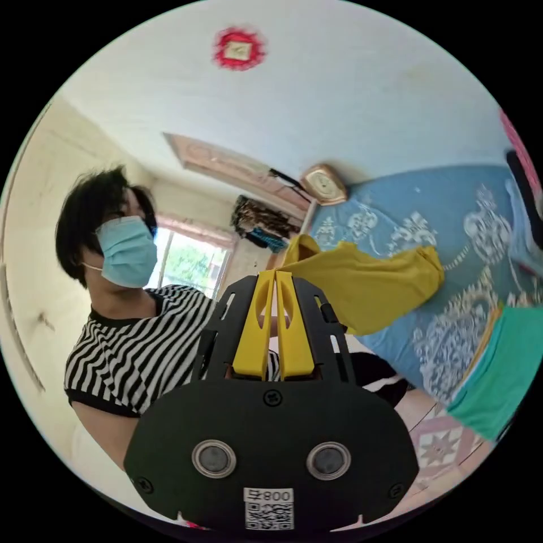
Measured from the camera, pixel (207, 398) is 0.04 m away.
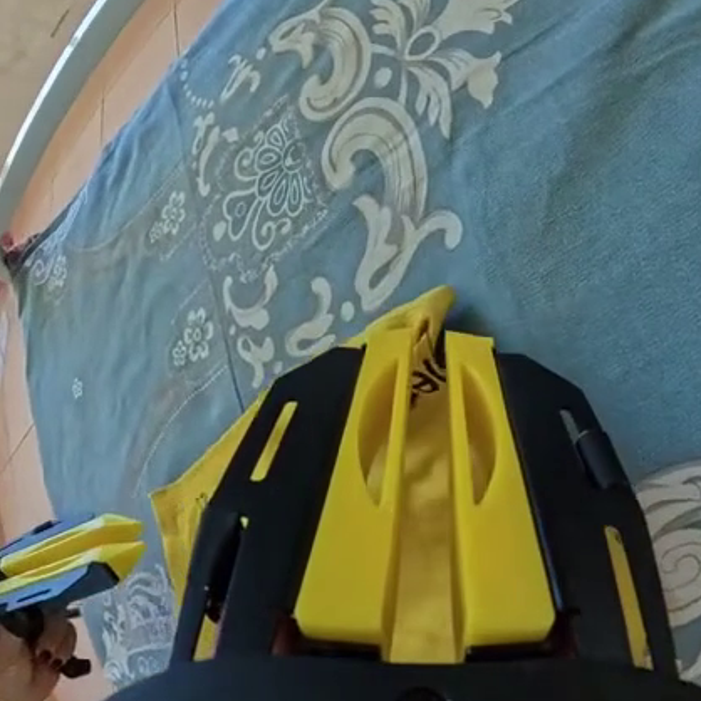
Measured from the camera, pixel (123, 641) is 0.43 m away.
